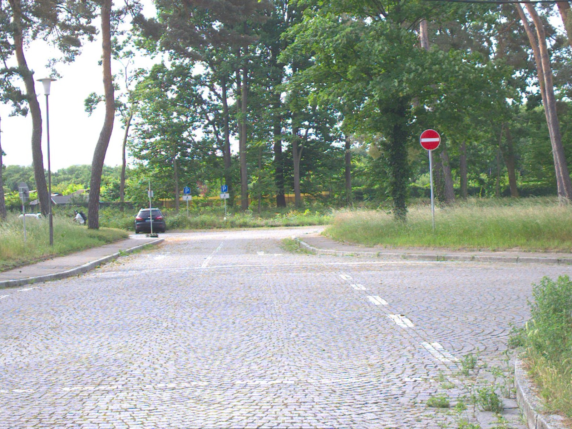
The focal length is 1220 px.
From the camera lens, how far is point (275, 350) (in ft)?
40.2

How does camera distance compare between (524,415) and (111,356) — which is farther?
(111,356)

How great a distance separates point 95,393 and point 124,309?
7677 mm

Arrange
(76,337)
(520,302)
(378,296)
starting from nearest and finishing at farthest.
(76,337), (520,302), (378,296)

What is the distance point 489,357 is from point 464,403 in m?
1.70

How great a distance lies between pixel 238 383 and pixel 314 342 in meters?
2.93

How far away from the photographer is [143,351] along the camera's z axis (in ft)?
40.8

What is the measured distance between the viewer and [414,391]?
9607 millimetres

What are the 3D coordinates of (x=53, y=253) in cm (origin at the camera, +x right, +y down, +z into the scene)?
(-671, 112, 3521)

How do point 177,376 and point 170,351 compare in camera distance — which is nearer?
point 177,376

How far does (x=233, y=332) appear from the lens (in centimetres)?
1404

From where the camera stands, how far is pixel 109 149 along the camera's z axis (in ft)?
183

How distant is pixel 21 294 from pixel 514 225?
14810mm

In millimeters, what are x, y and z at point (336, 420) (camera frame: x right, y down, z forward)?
(350, 1407, 8437)

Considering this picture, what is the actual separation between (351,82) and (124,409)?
104 ft

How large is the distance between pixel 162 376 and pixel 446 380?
96.0 inches

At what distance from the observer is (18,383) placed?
10.6 m

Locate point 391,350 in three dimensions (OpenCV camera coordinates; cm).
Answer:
(103, 133, 1206)

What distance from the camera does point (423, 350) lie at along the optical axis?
39.4 feet

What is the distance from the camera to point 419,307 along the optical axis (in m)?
16.7

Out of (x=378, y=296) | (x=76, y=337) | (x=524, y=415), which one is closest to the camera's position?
(x=524, y=415)

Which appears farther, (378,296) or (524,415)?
(378,296)

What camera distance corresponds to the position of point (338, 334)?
44.8ft
